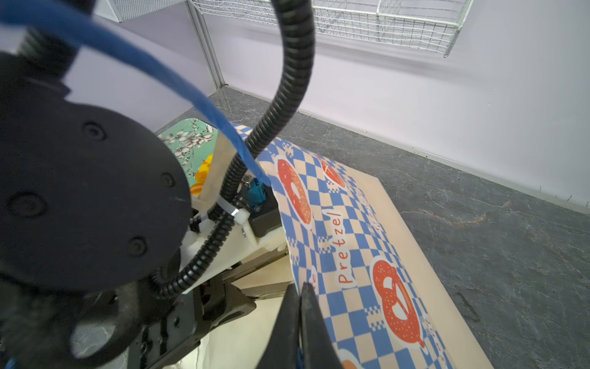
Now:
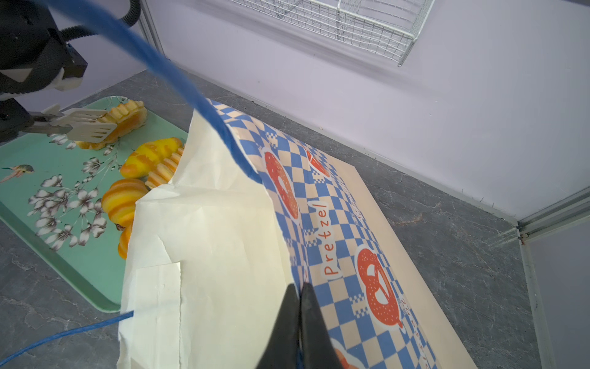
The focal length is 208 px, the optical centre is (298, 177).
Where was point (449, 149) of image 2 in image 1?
[517, 140]
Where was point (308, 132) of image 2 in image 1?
[353, 136]
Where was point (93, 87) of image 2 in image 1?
[173, 113]
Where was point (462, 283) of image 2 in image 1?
[544, 293]
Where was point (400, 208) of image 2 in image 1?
[458, 207]
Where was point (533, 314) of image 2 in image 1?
out of view
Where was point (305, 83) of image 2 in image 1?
[348, 89]
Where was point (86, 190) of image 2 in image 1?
hidden
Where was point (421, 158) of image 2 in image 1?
[482, 154]
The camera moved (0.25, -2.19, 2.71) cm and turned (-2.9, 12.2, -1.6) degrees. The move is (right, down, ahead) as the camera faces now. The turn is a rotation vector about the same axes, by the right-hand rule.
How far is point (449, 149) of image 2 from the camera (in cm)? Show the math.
In image 1: (517, 140)
Lens distortion: small
Without the rotation = (517, 140) rotated by (2.9, -12.2, 1.6) degrees = (442, 141)
Disparity in y = 141 − 149 = -8 px, too small to triangulate
Estimated depth ≈ 49.2 cm
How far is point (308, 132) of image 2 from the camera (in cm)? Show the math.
In image 1: (353, 136)
Lens distortion: small
Without the rotation = (353, 136) rotated by (2.9, -12.2, 1.6) degrees = (309, 127)
Disparity in y = 127 − 132 = -5 px, too small to triangulate
Estimated depth ≈ 57.7 cm
